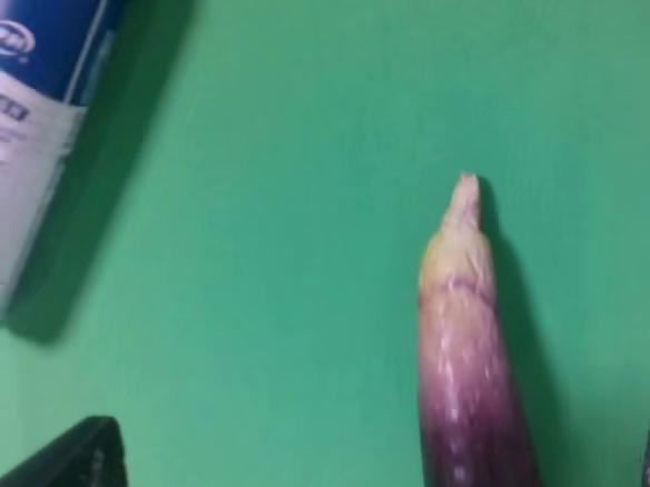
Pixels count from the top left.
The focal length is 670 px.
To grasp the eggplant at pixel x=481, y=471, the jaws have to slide right.
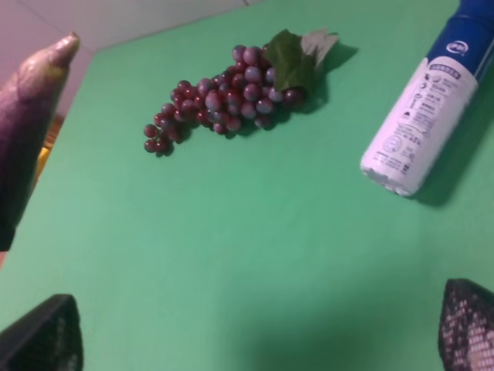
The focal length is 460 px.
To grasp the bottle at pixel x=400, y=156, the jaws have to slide right.
